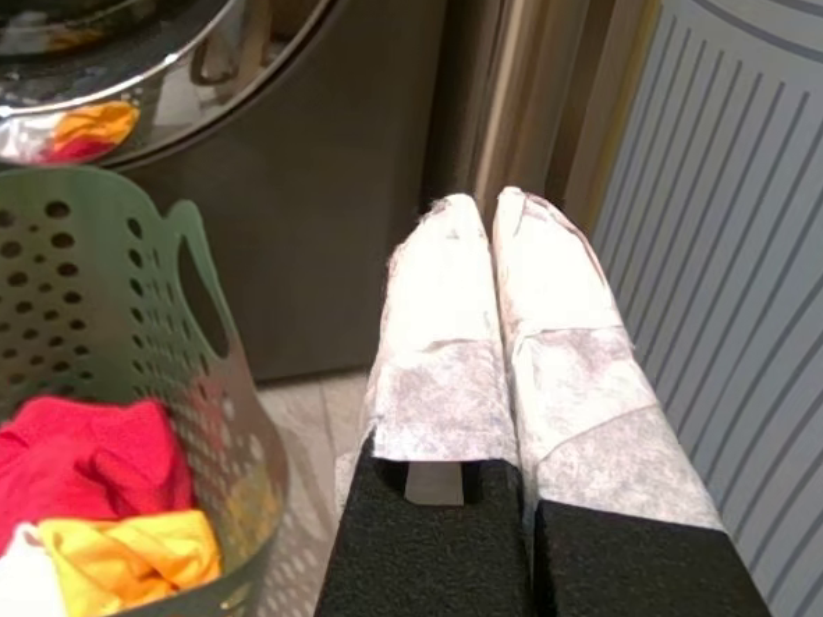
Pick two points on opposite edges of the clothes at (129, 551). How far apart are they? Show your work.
Physical size ≈ 11.5 cm
Opposite edges: (58, 574), (209, 526)
Apparent size = √((209 - 58)² + (574 - 526)²) = 158 px
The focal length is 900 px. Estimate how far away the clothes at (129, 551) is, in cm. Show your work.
Distance = focal length × physical size / apparent size = 900 × 11.5 / 158 = 65.5 cm
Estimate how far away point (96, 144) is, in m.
0.690
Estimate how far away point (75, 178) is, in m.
0.695
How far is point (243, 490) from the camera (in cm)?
60.3
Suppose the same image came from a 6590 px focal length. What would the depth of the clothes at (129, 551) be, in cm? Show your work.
Distance = focal length × physical size / apparent size = 6590 × 11.5 / 158 = 479.7 cm
